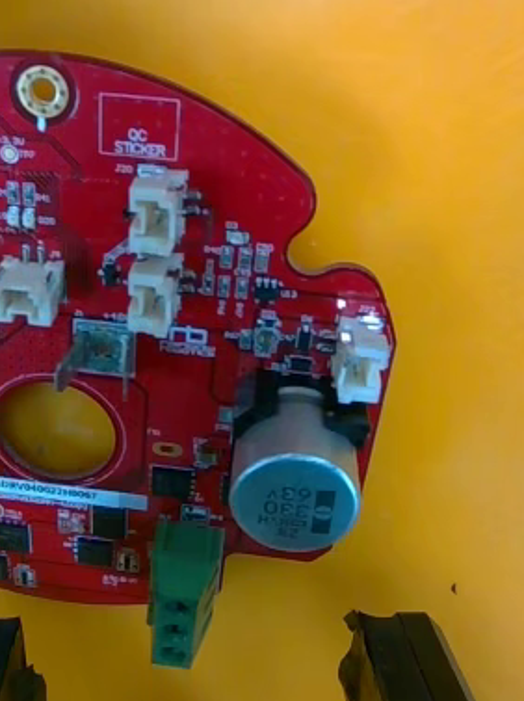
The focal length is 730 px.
Which object lies further away from the lens, the point at (474, 525) or the point at (38, 162)? -> the point at (474, 525)
how far away is the point at (324, 646) from the camera in this shot -> 131 mm
Ranking the point at (244, 657) and the point at (261, 92) by distance from the camera, which comes out farther? -> the point at (244, 657)
the depth at the point at (99, 523)? -> 113 mm
how far is the point at (324, 646) from the point at (474, 525) in real life -> 34 mm
How distant is the point at (38, 162) from the point at (244, 657)? -> 93 mm
Distance of the point at (346, 145) from the lens? -> 98 mm
Give the 3D distance separating the point at (346, 145) and the point at (99, 523). -> 67 mm
